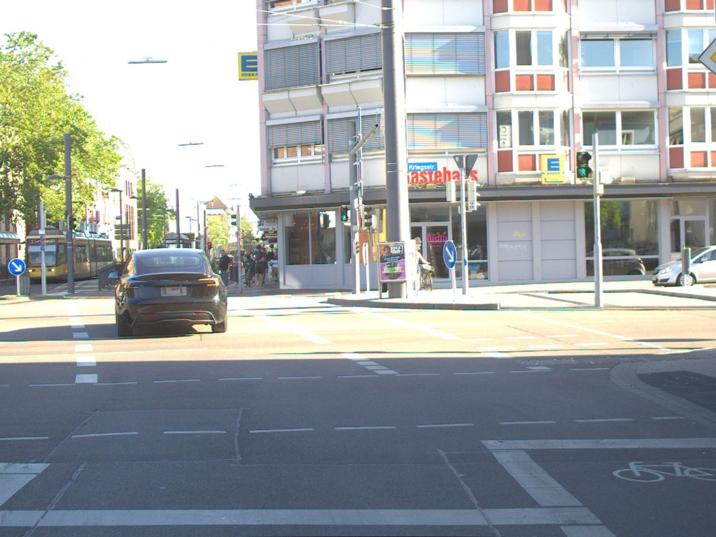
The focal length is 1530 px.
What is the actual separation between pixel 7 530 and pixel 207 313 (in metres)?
16.3

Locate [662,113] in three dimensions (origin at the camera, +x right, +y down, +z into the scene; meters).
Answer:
(12.04, -6.06, 60.46)

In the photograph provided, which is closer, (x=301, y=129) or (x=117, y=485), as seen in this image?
(x=117, y=485)

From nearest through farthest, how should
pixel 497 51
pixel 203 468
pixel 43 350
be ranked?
pixel 203 468 < pixel 43 350 < pixel 497 51

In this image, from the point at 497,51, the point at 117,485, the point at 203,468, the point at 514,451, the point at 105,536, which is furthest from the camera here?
the point at 497,51

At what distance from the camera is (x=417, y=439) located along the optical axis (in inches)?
458

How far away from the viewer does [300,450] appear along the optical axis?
36.6 ft

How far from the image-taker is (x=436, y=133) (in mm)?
57908

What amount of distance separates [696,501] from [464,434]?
331 centimetres

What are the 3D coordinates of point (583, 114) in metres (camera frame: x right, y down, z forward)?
(8.64, -5.88, 58.79)

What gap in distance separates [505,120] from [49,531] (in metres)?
51.5

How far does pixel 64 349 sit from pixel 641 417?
38.4ft

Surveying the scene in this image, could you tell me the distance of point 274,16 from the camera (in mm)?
61672

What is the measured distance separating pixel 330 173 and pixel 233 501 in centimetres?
5144

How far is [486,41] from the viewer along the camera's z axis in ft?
191

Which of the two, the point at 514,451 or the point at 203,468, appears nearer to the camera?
the point at 203,468

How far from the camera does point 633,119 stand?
58970mm

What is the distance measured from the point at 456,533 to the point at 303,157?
58245 mm

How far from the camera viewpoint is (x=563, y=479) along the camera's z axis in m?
9.71

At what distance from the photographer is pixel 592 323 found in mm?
26388

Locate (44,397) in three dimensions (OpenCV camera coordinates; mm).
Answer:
(-3137, 1277, 15368)

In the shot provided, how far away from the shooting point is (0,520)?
826 cm

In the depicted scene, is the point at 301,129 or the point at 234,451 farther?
the point at 301,129
